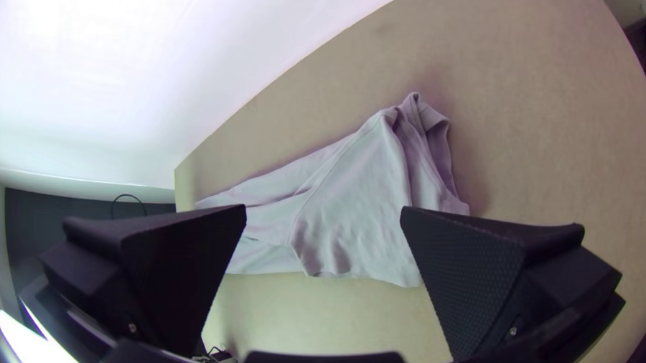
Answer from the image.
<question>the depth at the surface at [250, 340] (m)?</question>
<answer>0.492m from the camera.</answer>
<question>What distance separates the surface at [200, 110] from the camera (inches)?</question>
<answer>Depth: 19.9in.</answer>
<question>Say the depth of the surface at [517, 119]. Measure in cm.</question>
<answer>I'd say 18.2cm.</answer>
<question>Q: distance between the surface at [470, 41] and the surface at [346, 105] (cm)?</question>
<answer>They're about 18.3cm apart.</answer>
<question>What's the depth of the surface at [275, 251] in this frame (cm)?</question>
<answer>It's roughly 40.9cm from the lens.</answer>
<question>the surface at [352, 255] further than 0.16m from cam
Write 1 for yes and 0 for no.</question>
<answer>1</answer>
